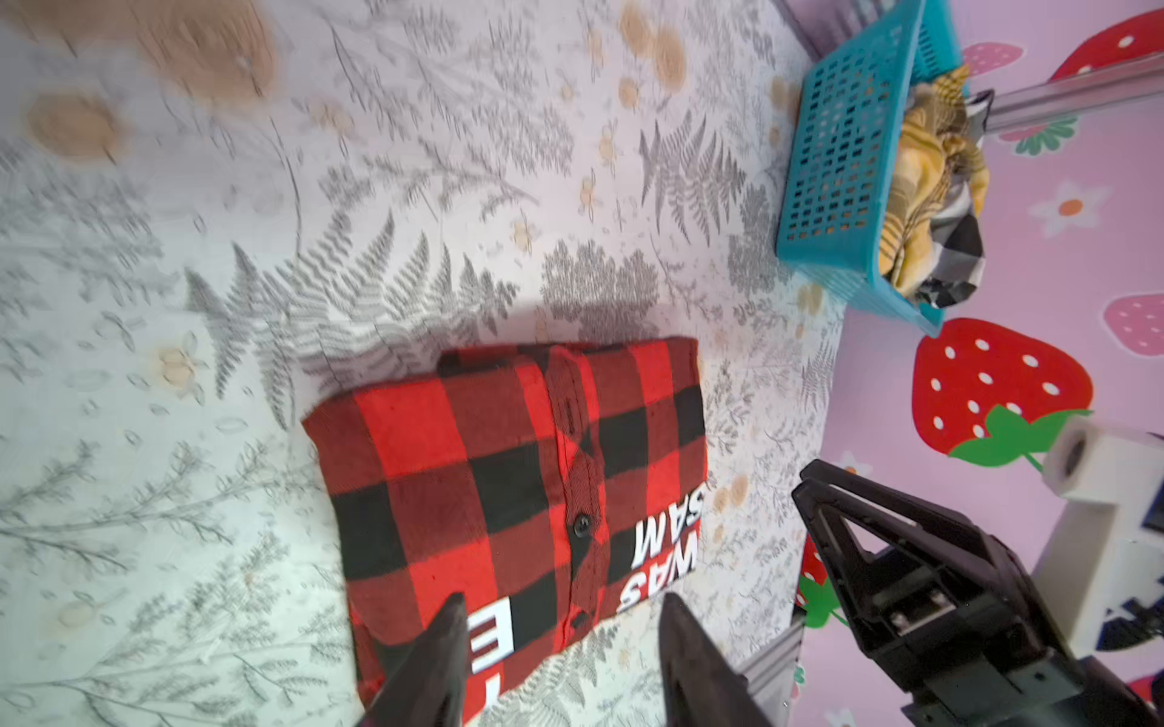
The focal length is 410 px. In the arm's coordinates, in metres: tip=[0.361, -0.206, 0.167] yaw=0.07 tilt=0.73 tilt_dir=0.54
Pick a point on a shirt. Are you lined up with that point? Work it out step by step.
Shirt: at (515, 473)
Spot straight below the gripper: (399, 465)
Gap right in the picture ≈ 0.056 m
Gap up in the picture ≈ -0.016 m
Picture right, in the arm's axes = (cos(yaw), sin(yaw)) = (cos(0.07), sin(0.07)) = (0.998, 0.070)
Picture up, in the arm's axes = (-sin(yaw), cos(yaw)) = (-0.070, 0.998)
Move = gap right × picture right + gap up × picture up = 0.056 × (0.998, 0.070) + (-0.016) × (-0.070, 0.998) = (0.057, -0.012) m
Goal = tip + move = (0.361, -0.206) + (0.057, -0.012) = (0.418, -0.218) m
Length of the move = √(0.057² + (-0.012)²) = 0.058 m
Lined up (within 0.02 m)? 0.058 ≥ 0.02, so no
